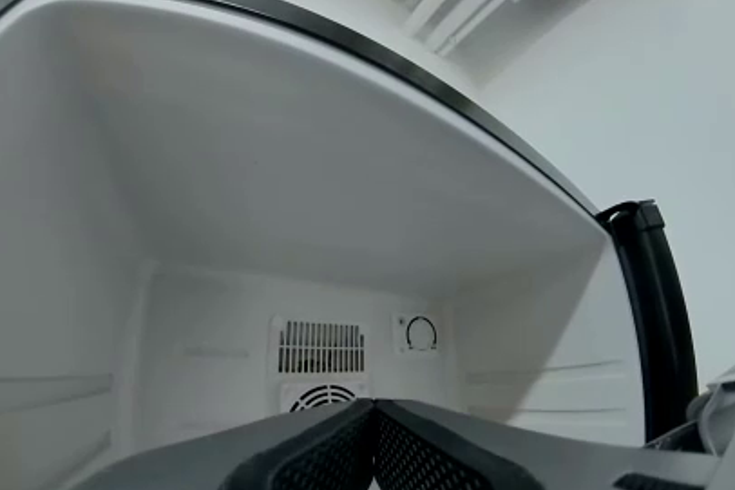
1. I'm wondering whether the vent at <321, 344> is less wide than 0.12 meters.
Yep.
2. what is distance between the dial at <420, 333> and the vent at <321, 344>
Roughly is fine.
0.12 meters.
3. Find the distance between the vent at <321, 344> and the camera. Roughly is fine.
0.25 meters.
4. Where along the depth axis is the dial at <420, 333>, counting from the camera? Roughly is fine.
0.31 meters.
